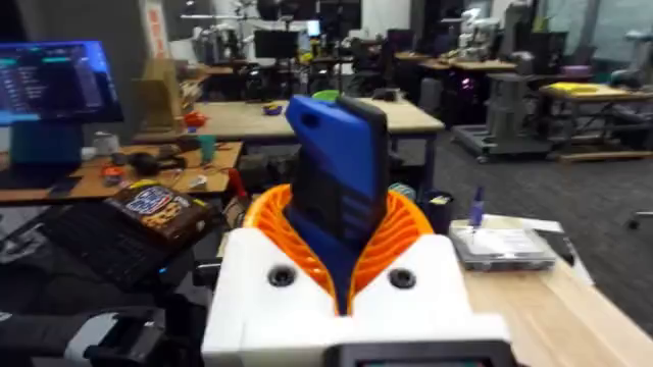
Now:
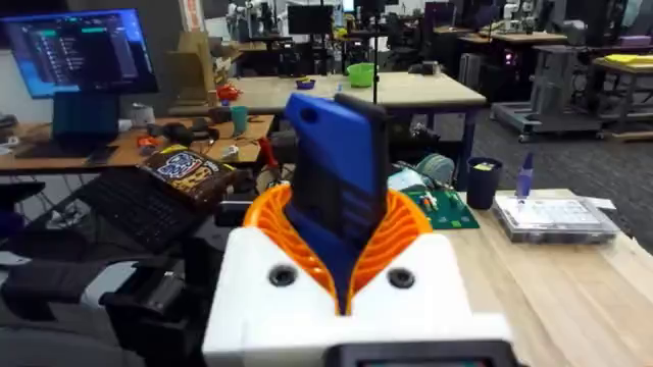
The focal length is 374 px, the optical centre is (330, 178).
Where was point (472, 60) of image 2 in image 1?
[433, 85]
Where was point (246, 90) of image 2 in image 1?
[213, 116]
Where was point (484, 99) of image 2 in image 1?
[443, 125]
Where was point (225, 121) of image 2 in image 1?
[193, 149]
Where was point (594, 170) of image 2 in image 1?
[545, 190]
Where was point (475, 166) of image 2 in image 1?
[431, 200]
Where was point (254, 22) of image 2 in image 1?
[220, 45]
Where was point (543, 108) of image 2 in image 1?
[498, 131]
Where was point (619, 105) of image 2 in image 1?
[565, 129]
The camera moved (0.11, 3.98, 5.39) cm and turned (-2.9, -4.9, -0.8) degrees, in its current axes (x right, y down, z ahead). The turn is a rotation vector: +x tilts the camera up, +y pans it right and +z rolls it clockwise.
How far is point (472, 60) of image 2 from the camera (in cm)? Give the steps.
In image 1: (433, 85)
Lens distortion: small
Without the rotation = (433, 85) rotated by (2.9, 4.9, 0.8) degrees = (472, 63)
Parallax in y = 63 − 60 = 3 px, too small to triangulate
Estimated depth ≈ 570.4 cm
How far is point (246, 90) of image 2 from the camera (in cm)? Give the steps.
In image 1: (213, 116)
Lens distortion: small
Without the rotation = (213, 116) rotated by (2.9, 4.9, 0.8) degrees = (247, 97)
Parallax in y = 97 − 90 = 7 px, too small to triangulate
Estimated depth ≈ 277.1 cm
